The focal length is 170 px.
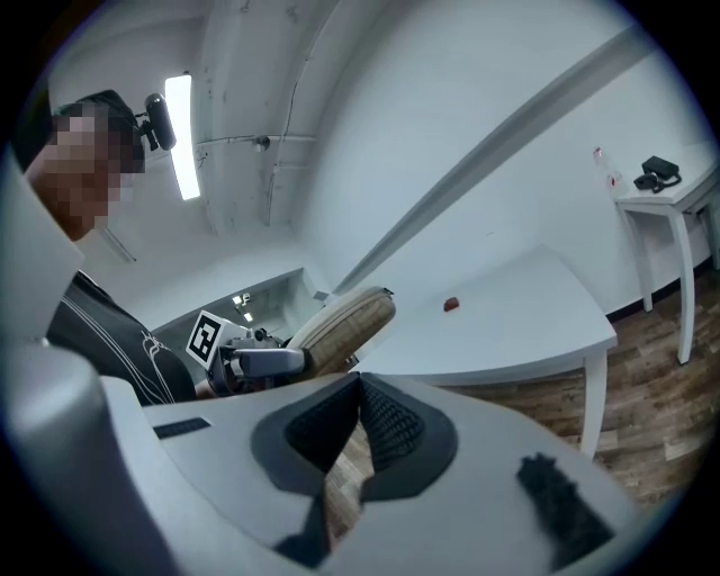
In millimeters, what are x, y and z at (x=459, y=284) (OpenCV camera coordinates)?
(740, -26, 1176)

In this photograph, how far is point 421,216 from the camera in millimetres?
1193

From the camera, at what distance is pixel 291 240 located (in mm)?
2501

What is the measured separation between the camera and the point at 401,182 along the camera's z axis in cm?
108.6

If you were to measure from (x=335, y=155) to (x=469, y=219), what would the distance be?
132.9 cm

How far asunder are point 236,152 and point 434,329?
92.93 inches

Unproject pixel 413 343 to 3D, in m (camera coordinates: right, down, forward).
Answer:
(0.238, 0.257, 0.736)

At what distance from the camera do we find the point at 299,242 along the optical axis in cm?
254.8

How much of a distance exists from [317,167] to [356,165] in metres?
0.61

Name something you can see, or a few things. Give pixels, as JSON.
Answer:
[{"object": "slipper", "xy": [343, 327]}]

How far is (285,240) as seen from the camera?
2450mm

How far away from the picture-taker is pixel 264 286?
2.31 metres

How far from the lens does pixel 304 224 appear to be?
226.5 centimetres

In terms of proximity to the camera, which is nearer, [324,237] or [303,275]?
[324,237]

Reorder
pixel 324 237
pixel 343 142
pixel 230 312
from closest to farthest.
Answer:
pixel 343 142, pixel 324 237, pixel 230 312

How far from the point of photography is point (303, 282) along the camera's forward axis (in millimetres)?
3232

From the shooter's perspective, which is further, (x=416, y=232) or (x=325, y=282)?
(x=325, y=282)

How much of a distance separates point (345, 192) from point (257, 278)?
162.9cm
